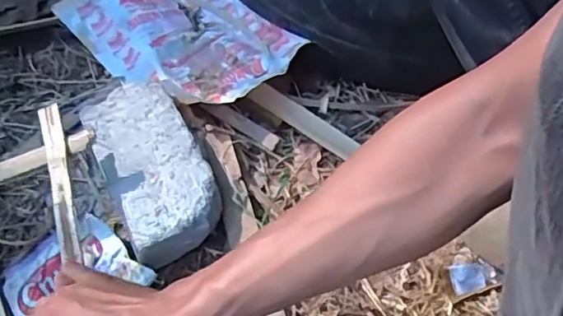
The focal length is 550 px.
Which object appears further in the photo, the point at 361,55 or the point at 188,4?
the point at 188,4

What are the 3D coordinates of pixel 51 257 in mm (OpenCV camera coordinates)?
(-231, 100, 553)

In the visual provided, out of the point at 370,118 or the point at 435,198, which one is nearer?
the point at 435,198

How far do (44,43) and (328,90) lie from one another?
0.394m

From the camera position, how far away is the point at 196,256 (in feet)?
1.880

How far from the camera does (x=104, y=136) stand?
1.887ft

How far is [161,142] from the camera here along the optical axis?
0.572 m

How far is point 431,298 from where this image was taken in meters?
0.533

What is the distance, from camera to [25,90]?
69.7 centimetres

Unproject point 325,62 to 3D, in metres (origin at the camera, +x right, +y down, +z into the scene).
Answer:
(0.054, -0.116, 0.671)

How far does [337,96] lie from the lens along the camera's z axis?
0.694 meters

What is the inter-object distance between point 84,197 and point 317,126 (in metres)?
0.283

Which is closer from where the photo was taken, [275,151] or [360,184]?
[360,184]

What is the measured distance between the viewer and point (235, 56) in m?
0.672

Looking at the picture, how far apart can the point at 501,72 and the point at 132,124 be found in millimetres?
394

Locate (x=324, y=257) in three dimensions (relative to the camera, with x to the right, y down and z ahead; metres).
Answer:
(0.027, 0.061, 0.339)

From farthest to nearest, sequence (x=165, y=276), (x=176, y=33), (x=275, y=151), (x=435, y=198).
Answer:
(x=176, y=33), (x=275, y=151), (x=165, y=276), (x=435, y=198)

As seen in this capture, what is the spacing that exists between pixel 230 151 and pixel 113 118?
0.422 ft

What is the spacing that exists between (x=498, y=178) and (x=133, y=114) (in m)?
0.397

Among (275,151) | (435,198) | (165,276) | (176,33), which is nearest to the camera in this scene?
(435,198)

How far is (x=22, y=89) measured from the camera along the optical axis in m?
0.698

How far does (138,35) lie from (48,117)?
20.5cm

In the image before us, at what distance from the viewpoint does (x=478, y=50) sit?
37.2 centimetres
